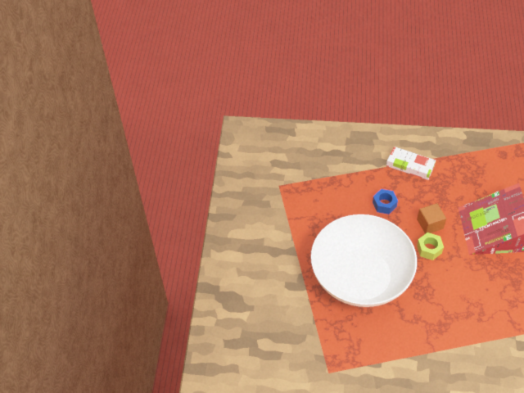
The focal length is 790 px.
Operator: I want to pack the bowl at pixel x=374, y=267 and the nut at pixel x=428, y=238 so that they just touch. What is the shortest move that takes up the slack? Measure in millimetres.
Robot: 30
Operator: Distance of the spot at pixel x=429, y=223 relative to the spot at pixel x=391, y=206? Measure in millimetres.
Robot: 63
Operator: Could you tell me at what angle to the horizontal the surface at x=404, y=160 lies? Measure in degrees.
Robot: 0
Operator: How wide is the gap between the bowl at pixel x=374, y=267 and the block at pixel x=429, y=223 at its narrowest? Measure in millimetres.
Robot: 51
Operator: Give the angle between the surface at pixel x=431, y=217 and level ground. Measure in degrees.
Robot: 1
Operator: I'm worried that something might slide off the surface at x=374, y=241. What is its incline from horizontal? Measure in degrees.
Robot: 46
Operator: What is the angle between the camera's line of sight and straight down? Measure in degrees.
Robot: 36
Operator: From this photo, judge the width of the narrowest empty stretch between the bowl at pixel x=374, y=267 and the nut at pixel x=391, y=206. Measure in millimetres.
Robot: 49
